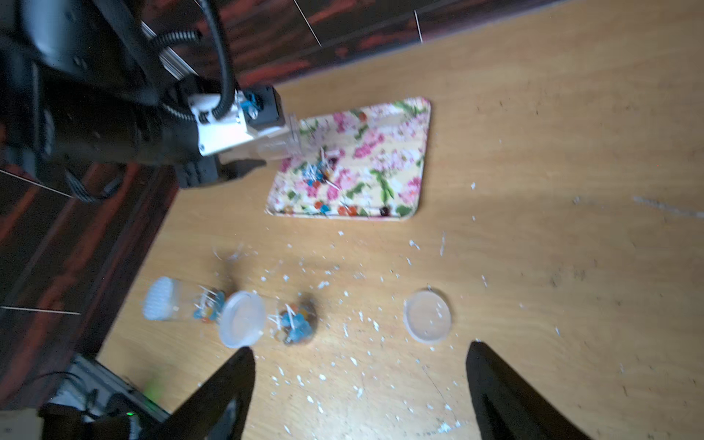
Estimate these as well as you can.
<question>How far is the loose lid from me, looking through this camera (inches)? Roughly is fine. Number only.</question>
<answer>12</answer>
<question>The loose lid left of the gripper? True or false?</question>
<answer>False.</answer>
